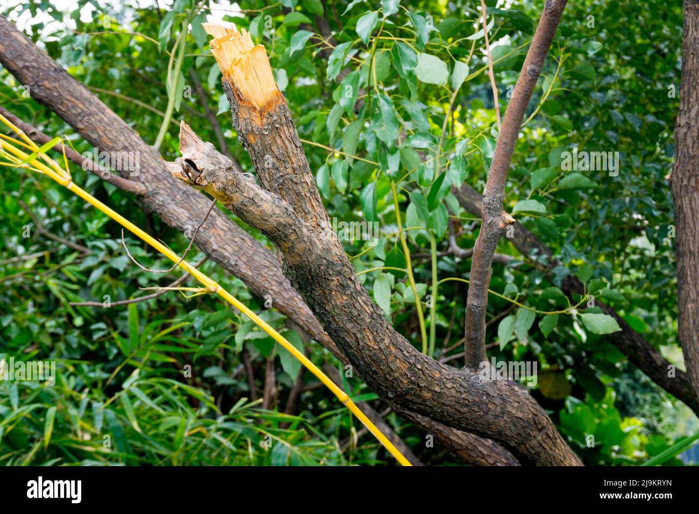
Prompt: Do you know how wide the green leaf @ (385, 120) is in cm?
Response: 3.3 centimetres

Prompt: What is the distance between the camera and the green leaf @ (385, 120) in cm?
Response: 114.4 centimetres

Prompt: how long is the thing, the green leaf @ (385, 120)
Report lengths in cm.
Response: 6.8 centimetres

